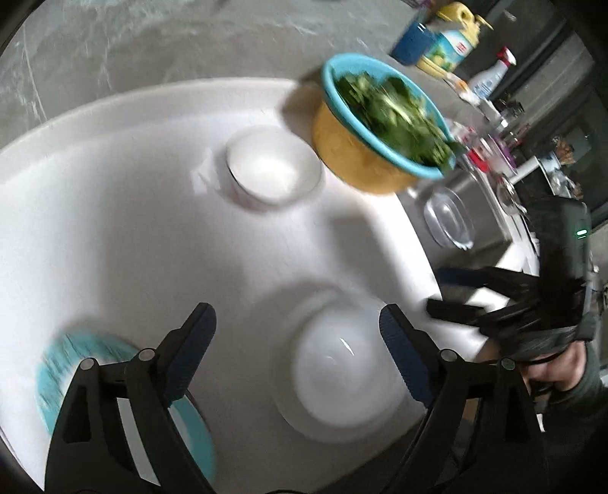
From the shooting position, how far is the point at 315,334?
0.278 metres

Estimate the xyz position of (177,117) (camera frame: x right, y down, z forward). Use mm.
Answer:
(-206, -224, 319)

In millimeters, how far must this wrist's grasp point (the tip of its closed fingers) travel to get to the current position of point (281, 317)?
153

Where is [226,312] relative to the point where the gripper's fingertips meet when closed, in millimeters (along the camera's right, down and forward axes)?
(-81, 39, 124)

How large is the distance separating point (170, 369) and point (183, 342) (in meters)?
0.015

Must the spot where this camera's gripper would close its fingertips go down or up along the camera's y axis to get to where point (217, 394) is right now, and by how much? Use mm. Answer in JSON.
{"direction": "down", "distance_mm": 128}

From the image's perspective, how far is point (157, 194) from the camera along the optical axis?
269 mm

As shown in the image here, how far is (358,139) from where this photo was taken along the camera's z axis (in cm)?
27.5

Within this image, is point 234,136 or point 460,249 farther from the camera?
point 460,249

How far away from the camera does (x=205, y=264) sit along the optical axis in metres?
0.264

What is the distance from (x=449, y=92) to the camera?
1.584 ft

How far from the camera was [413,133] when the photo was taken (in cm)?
27.0

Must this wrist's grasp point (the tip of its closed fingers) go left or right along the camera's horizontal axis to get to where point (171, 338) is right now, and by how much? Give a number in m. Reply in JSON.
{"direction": "left", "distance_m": 0.050}

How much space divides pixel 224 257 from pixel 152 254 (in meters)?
0.090

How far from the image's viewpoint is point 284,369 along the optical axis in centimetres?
25.1

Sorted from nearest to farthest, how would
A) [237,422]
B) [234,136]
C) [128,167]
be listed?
[237,422], [128,167], [234,136]

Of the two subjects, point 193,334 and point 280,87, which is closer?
point 193,334

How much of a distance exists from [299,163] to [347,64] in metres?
0.211

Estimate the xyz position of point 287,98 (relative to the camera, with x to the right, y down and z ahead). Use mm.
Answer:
(-19, -283, 383)

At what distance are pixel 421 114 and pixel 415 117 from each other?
0.136ft

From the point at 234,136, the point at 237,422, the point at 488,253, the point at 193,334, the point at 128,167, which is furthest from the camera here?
the point at 488,253

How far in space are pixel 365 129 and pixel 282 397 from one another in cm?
34.2

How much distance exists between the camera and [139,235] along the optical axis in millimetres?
244

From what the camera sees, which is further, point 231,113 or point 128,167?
point 231,113

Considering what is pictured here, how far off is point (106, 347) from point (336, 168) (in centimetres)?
40.7

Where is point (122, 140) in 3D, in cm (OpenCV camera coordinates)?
(-28.2, -17.3, 27.1)

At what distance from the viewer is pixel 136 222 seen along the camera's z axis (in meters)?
0.247
